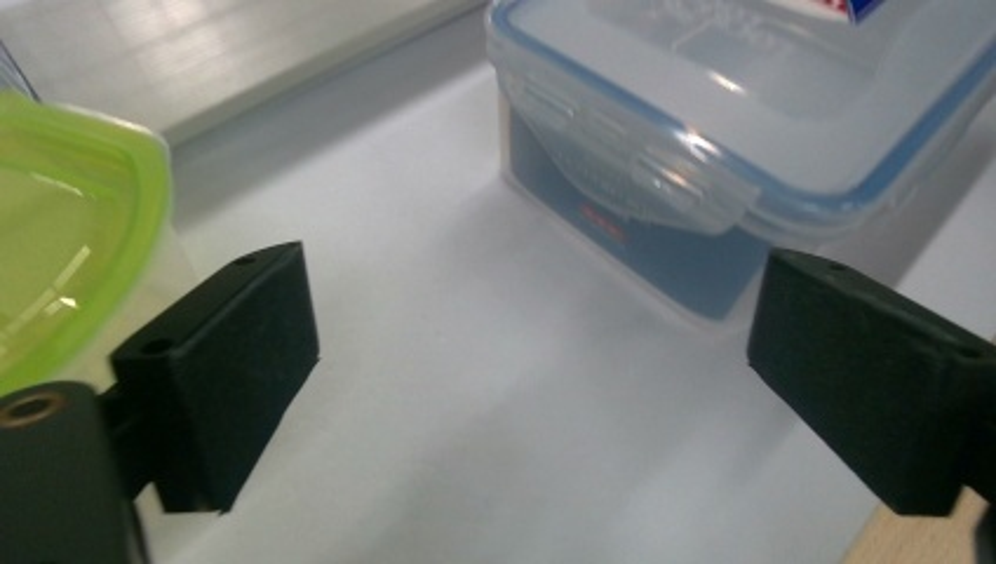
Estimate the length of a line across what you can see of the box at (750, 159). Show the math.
True size ≈ 13.1 cm
Edge pixels: (508, 159), (936, 159)
Size in the image = 936 - 508 = 428 px
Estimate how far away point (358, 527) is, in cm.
13.8
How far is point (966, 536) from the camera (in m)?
0.133
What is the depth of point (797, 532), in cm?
13.8
